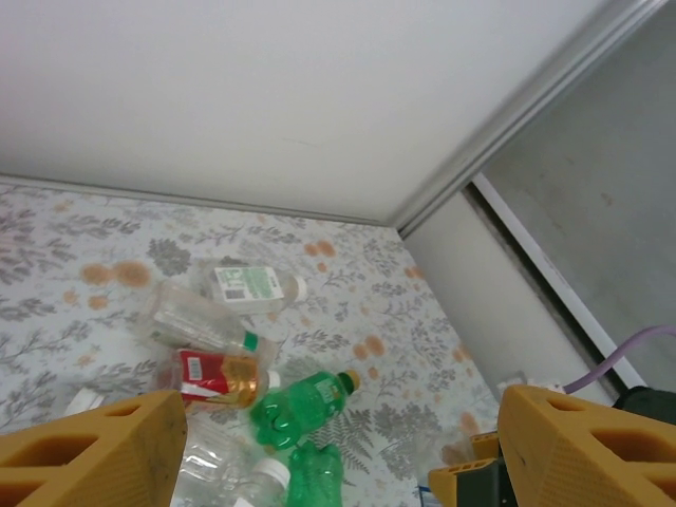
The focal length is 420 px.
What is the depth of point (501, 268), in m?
0.934
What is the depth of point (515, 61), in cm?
77.3
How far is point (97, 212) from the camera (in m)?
0.532
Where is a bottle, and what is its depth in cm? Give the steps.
Position in the image: (297, 411)
Endpoints: (292, 385), (320, 427)
Size in the image = √((320 - 292)² + (427 - 385)²) = 50 px
Physical size ≈ 5.8 cm
Depth = focal length × physical size / size in the image = 420 × 5.8 / 50 = 48.7 cm
